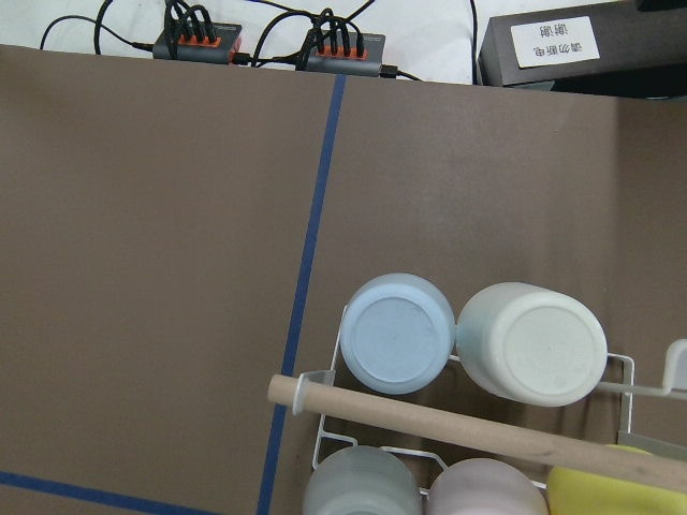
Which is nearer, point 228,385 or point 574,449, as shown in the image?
point 574,449

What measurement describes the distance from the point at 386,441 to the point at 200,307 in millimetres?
193

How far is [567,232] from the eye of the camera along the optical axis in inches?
16.56

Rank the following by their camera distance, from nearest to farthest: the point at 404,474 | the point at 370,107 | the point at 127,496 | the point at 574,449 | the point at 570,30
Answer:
the point at 574,449 < the point at 404,474 < the point at 127,496 < the point at 370,107 < the point at 570,30

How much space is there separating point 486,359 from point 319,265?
8.06 inches

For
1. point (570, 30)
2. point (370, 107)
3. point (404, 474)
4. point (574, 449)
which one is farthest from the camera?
point (570, 30)

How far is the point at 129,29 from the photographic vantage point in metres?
0.63

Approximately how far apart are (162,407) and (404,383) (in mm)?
250

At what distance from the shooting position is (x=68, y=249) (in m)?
0.45

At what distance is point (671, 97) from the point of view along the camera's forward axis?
536 millimetres

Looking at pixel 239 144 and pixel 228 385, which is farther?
pixel 239 144

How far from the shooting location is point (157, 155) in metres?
0.47

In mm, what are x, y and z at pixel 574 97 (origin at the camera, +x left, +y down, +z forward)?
(-208, -144, 448)

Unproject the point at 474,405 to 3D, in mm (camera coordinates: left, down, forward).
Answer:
(-103, 118, 394)

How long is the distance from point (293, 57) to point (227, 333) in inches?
12.68

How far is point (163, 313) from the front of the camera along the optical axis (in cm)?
43.2

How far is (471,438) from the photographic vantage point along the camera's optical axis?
229mm

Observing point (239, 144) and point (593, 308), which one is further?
point (239, 144)

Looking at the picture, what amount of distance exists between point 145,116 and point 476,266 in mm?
341

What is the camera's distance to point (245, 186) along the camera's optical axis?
45.4 cm

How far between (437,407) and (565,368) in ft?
0.55

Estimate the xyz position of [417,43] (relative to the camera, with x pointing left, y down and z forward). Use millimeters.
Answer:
(-86, -253, 591)

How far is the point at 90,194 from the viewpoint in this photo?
0.46 meters
